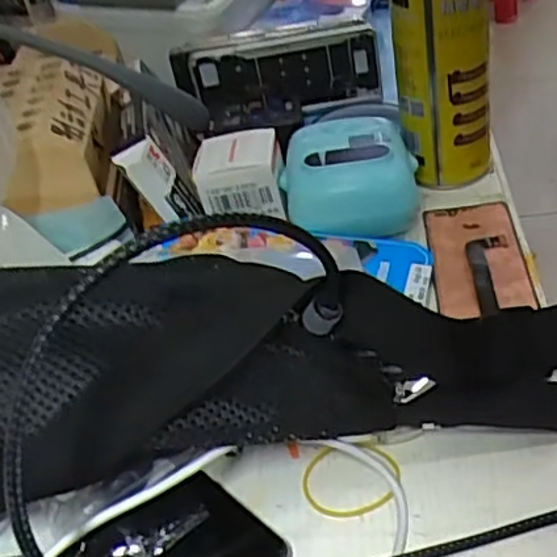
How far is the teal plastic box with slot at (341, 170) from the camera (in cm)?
51.9
